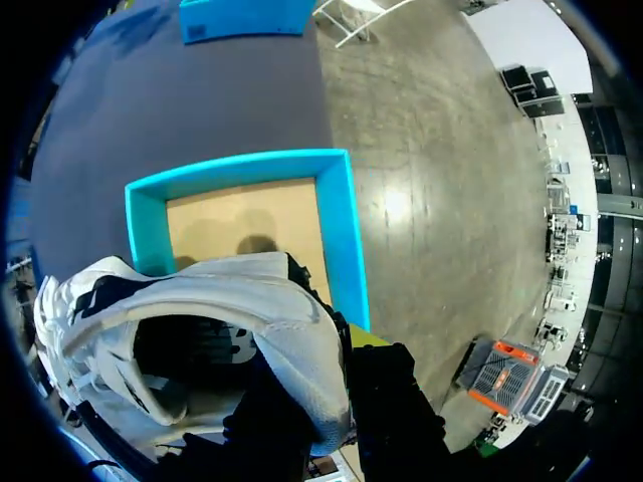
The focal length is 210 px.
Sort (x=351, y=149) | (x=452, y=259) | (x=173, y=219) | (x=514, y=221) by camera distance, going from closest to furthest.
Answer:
(x=173, y=219) → (x=351, y=149) → (x=452, y=259) → (x=514, y=221)

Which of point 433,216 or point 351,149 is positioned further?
point 433,216

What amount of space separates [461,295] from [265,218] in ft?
7.253

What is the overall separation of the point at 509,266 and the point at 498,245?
70.6cm

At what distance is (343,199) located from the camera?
29.3 cm

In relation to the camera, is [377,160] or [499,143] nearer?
[377,160]

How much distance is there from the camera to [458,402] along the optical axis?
2.527m

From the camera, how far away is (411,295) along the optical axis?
160.2cm

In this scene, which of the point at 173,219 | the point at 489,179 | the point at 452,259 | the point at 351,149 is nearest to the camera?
the point at 173,219

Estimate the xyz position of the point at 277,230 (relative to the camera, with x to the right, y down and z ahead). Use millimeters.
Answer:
(-104, -30, 372)

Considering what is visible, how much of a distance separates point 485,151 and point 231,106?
2768 mm

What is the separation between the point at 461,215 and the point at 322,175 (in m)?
1.895

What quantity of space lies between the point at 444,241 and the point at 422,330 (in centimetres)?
83.7

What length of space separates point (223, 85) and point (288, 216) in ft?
1.045

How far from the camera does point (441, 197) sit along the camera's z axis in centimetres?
162.7

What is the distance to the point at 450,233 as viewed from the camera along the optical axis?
5.641 feet

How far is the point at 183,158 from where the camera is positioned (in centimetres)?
28.7

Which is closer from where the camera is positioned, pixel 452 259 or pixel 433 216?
pixel 433 216

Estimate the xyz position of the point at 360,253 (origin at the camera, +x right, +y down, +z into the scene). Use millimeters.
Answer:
(33, 9, 285)

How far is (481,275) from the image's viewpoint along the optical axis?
206.7 cm

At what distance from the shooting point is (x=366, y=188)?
4.408 feet

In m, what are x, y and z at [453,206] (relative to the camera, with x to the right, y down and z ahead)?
(1.084, -0.374, 1.706)

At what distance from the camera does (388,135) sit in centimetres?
136.3
